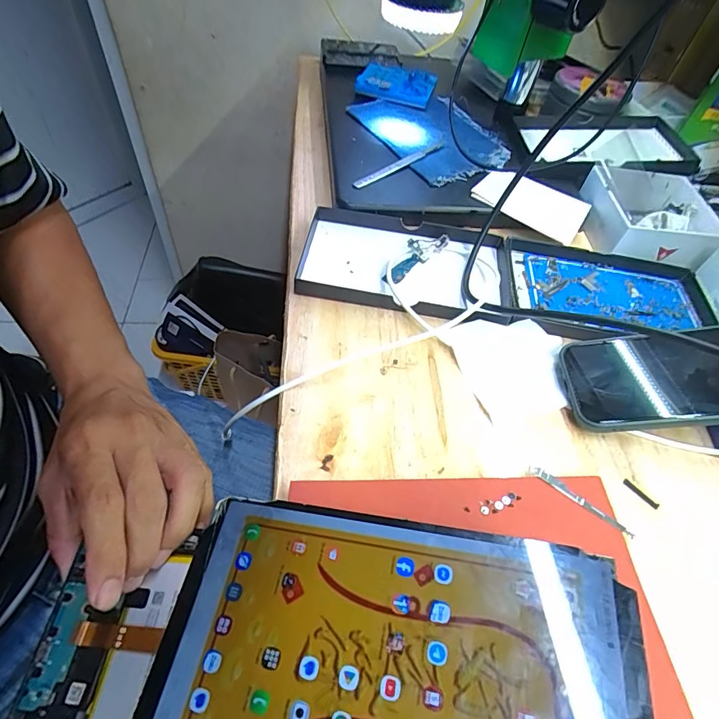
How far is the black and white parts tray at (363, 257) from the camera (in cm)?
38.1
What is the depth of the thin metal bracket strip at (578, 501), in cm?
26.7
